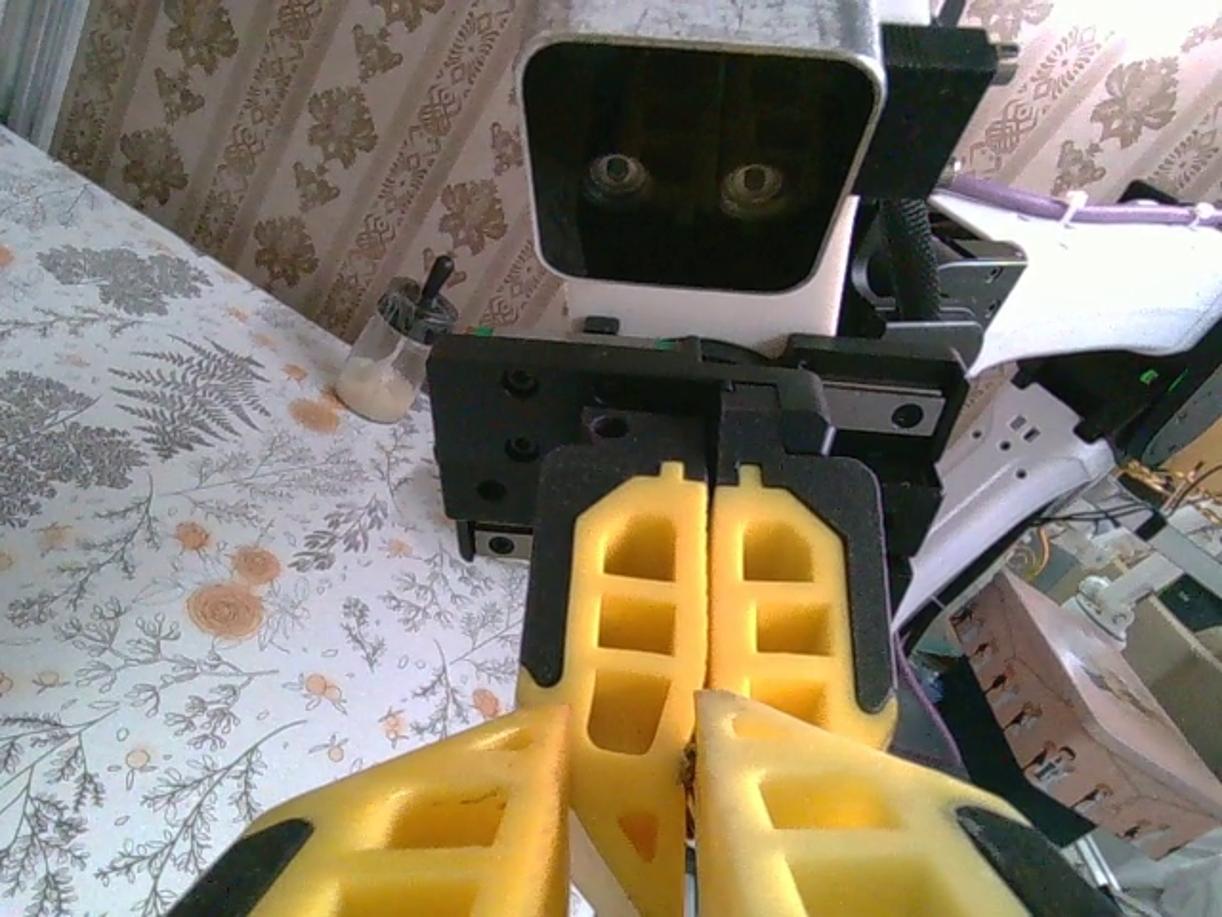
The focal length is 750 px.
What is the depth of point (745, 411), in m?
0.13
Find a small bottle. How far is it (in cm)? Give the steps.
Pixel: (379, 383)
Endpoints: (361, 415), (445, 256)
Apparent size = √((445 − 361)² + (415 − 256)²) = 180 px
Real size ≈ 15.2 cm
Distance = focal length × real size ÷ apparent size = 750 × 15.2 ÷ 180 = 63.3 cm
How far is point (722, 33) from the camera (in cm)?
8.0
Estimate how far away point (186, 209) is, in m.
0.72
